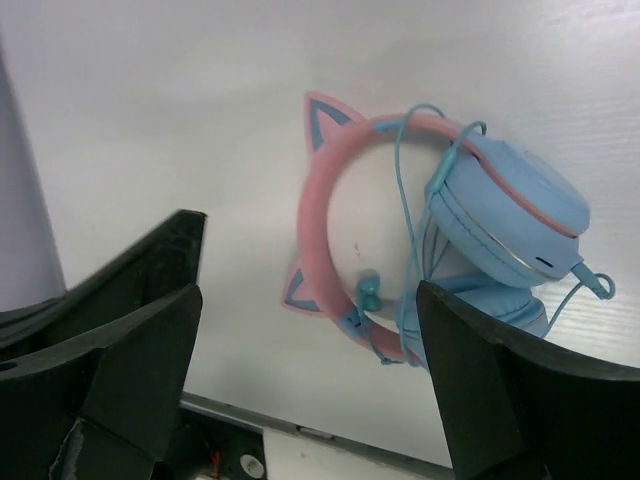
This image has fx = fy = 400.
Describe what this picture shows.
A pair of cat-ear headphones with a cable lies on a pale surface, with dark gripper fingers reaching in from the bottom and left.

Can you measure the pink cat-ear headband at [312, 214] to the light-blue ear cups at [516, 196], in inches?
6 inches.

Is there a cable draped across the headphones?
Yes, a thin cable is draped across the headphones.

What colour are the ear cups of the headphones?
Light blue

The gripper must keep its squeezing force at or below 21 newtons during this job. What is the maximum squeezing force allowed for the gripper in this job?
The maximum squeezing force allowed is 21 newtons.

